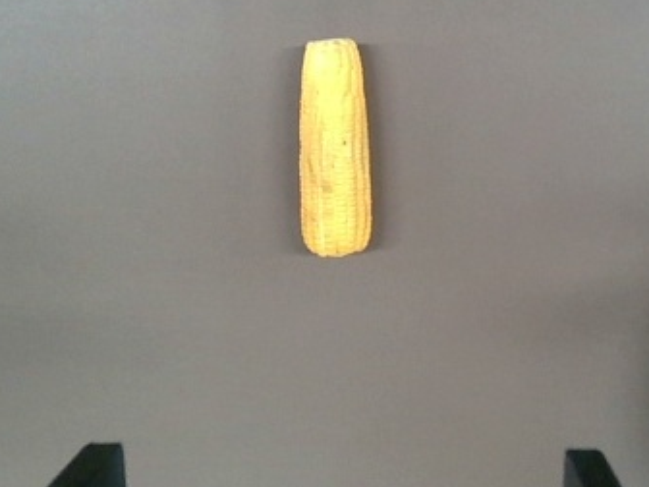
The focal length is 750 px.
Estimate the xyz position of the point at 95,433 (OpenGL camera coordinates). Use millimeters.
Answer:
(-184, -153, -638)

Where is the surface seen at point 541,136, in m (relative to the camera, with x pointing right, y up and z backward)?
(0.163, 0.080, -0.545)

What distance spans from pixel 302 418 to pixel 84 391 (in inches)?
6.95

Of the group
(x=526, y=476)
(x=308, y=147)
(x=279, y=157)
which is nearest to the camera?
(x=308, y=147)

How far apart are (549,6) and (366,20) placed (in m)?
0.134

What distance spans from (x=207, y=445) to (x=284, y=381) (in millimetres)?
85

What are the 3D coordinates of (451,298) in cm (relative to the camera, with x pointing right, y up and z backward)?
(10.0, -4.3, -58.3)

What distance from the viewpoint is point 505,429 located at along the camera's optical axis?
23.86 inches

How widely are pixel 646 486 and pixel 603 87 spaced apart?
13.03 inches

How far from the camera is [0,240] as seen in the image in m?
0.604

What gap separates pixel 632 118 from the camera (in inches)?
21.08

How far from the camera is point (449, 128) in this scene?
55.1cm

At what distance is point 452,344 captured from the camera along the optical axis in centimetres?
59.3

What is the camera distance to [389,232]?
57.5 cm

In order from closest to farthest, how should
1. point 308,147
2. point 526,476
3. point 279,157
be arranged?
point 308,147 → point 279,157 → point 526,476

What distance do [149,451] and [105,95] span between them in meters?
0.288

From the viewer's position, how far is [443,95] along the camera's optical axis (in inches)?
21.46

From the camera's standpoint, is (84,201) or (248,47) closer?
(248,47)

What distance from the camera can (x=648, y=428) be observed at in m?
0.595

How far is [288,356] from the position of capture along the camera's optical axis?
1.992 feet

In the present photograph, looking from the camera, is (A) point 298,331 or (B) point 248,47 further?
(A) point 298,331

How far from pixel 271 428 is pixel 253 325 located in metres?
0.088

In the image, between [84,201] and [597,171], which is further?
[84,201]
